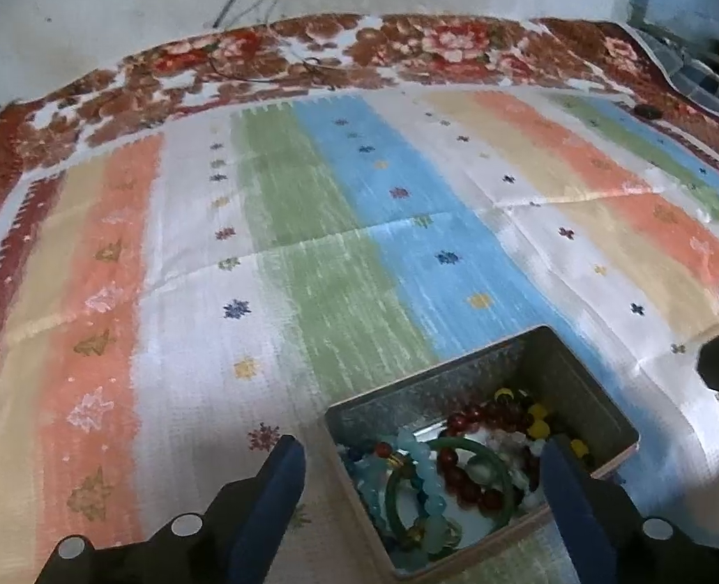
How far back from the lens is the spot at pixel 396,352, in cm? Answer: Its depth is about 31.7 centimeters.
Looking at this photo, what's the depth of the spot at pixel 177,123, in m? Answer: It's about 0.682 meters away.
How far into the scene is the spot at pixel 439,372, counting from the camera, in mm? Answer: Depth: 222 millimeters.
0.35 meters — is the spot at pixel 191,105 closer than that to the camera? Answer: no
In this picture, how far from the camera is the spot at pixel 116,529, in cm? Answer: I'd estimate 20.9 centimeters.
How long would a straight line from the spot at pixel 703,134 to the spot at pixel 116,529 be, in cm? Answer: 125.7 centimeters
